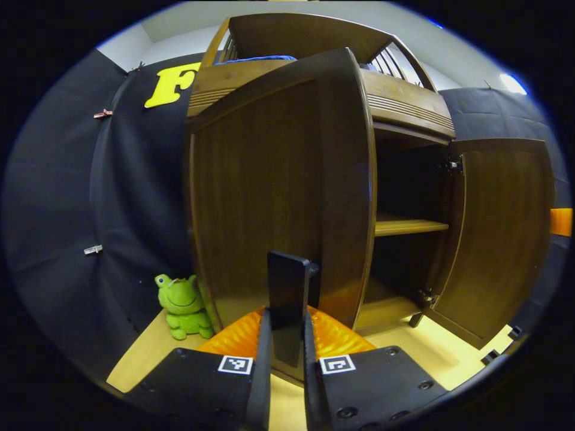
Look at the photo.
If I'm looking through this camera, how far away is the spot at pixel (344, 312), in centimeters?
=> 12.7cm
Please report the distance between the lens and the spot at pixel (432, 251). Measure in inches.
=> 15.5in
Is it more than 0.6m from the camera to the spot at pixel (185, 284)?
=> no
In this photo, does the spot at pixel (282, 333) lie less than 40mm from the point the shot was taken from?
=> no
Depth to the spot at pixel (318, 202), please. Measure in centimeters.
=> 13.9cm
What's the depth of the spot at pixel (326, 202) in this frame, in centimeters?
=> 13.1cm
